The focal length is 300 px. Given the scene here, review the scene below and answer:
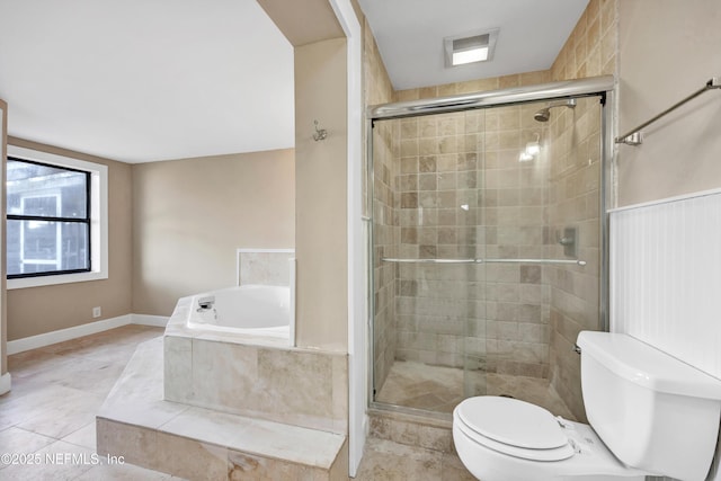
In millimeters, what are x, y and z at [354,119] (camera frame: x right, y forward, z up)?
(-30, 1482, 590)

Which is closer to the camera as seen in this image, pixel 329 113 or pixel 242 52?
pixel 329 113

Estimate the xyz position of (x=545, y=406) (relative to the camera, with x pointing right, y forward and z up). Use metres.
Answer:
(1.10, 1.80, -0.99)

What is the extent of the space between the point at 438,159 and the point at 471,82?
2.57ft

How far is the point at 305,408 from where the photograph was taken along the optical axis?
147 cm

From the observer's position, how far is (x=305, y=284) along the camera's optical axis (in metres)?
1.52

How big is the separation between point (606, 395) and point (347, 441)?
42.5 inches

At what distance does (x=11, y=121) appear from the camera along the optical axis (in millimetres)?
2725

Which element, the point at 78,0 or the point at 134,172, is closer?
the point at 78,0

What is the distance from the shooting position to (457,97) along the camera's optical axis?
1643mm

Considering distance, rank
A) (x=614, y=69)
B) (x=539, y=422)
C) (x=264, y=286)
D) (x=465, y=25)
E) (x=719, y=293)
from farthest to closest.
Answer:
(x=264, y=286) > (x=465, y=25) > (x=614, y=69) > (x=539, y=422) > (x=719, y=293)

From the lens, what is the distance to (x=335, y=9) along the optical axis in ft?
4.21

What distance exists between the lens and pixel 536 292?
82.6 inches

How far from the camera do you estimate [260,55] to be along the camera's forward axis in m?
1.84

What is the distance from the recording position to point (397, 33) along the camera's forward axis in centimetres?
184

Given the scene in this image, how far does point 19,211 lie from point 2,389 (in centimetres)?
198

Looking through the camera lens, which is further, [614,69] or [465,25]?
[465,25]

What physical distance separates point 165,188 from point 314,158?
11.7ft

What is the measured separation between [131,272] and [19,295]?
1195mm

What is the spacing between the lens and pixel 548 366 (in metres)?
2.00

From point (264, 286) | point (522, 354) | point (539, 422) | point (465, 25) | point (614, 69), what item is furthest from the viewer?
point (264, 286)

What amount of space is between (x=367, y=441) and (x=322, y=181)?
4.69ft

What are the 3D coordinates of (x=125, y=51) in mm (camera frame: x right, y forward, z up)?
(-1365, 1761, 1100)
